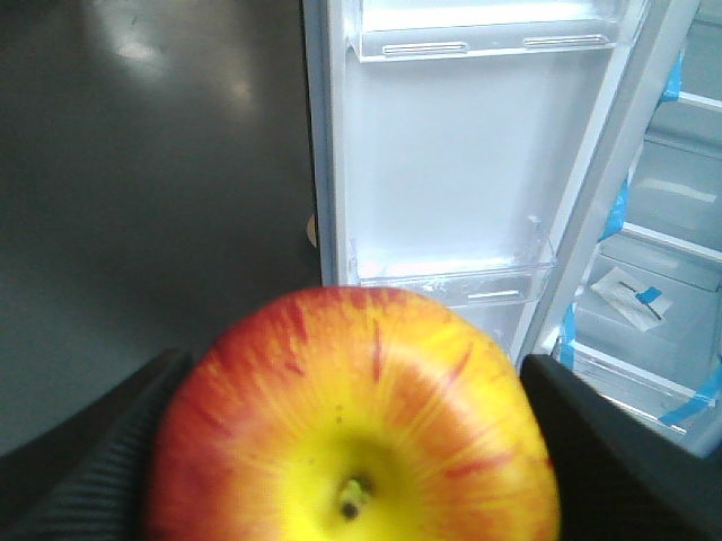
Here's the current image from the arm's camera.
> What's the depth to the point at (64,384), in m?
1.490 m.
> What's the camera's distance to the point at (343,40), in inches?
21.3 in.
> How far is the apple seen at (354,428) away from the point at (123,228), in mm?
2014 mm.
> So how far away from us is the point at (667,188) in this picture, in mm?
1239 mm.
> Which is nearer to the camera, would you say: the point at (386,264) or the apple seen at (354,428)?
The apple seen at (354,428).
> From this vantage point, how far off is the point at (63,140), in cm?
231.6 cm.
